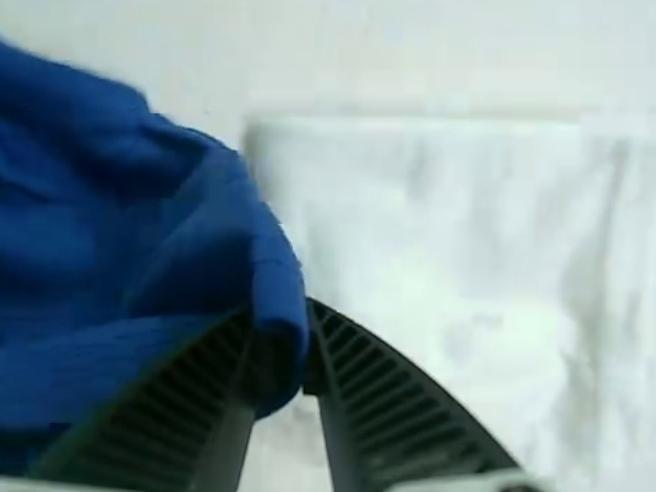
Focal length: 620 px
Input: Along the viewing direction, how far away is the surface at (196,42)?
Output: 0.244 metres
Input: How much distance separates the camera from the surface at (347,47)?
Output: 0.256 metres
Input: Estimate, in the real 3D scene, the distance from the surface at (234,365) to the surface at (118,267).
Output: 0.098 metres
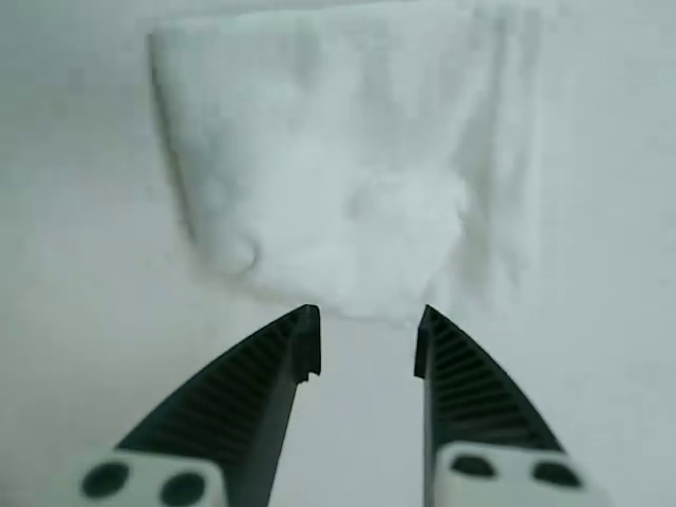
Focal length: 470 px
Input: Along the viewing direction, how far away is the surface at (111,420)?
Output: 0.241 metres
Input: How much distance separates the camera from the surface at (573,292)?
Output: 0.251 metres
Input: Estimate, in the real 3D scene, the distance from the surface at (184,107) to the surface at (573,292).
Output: 0.209 metres
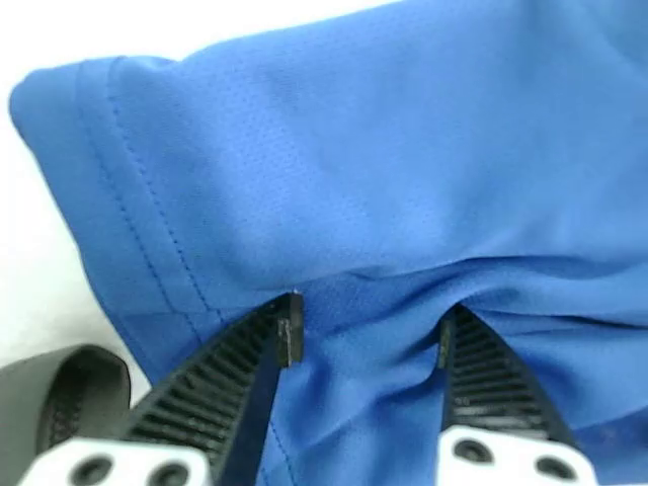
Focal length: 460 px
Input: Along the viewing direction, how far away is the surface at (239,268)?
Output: 0.095 metres
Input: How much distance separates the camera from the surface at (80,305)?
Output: 0.121 metres
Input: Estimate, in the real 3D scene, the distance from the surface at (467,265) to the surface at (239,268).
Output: 0.053 metres
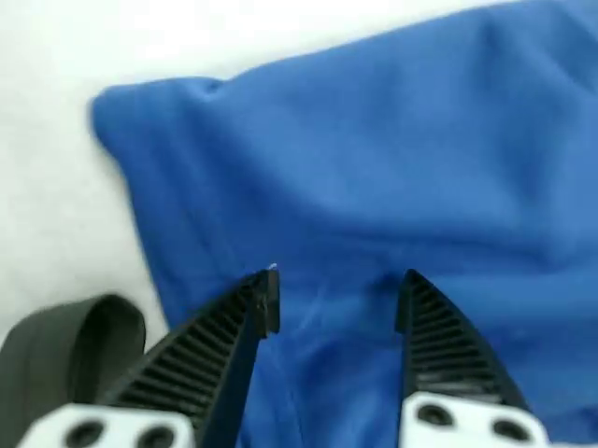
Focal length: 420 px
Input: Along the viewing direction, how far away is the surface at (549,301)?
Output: 0.125 metres
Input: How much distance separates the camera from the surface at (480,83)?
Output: 0.117 metres
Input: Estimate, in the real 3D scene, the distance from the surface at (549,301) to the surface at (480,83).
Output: 0.067 metres
